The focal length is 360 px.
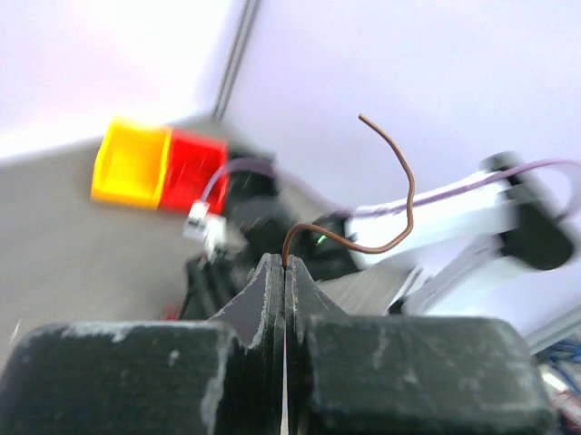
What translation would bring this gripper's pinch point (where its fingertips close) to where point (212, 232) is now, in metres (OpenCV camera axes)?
(-0.108, 0.000, 0.360)

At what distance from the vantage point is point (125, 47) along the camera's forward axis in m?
0.729

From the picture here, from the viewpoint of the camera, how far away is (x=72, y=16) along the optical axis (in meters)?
0.615

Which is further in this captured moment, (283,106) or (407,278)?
(283,106)

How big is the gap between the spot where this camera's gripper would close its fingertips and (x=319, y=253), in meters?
0.297

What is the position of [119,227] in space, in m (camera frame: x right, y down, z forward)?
(-0.315, 0.014, 0.650)

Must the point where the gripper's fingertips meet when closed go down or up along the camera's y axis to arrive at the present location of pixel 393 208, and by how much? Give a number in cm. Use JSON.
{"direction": "up", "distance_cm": 3.1}

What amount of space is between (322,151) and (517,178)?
1.911ft

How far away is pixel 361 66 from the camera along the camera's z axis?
2.617ft

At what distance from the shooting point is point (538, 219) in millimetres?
376

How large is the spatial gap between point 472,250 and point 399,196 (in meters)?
0.392

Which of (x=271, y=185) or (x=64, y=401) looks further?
(x=271, y=185)

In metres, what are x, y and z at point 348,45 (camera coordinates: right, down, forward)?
(0.128, -0.392, 0.799)

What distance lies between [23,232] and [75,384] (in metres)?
0.683

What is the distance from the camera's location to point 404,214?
1.393 ft

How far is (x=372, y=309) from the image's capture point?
30.01 inches

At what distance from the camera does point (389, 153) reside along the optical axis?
0.834 metres

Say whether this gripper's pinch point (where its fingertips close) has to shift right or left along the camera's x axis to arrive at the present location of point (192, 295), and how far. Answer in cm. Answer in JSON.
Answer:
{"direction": "left", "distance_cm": 13.2}

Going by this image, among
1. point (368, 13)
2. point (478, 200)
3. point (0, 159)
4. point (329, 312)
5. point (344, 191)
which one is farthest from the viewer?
point (344, 191)

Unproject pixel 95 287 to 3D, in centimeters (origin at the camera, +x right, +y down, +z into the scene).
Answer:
(-30.8, 10.8, 55.6)

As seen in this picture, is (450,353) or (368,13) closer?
(450,353)

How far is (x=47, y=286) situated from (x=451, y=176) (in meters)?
0.780

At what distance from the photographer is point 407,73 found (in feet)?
2.458

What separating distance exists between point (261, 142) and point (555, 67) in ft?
2.280

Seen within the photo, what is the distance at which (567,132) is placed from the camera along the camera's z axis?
633 mm

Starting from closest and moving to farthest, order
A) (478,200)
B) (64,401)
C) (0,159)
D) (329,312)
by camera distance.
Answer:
(64,401), (329,312), (478,200), (0,159)

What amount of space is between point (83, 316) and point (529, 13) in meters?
0.874
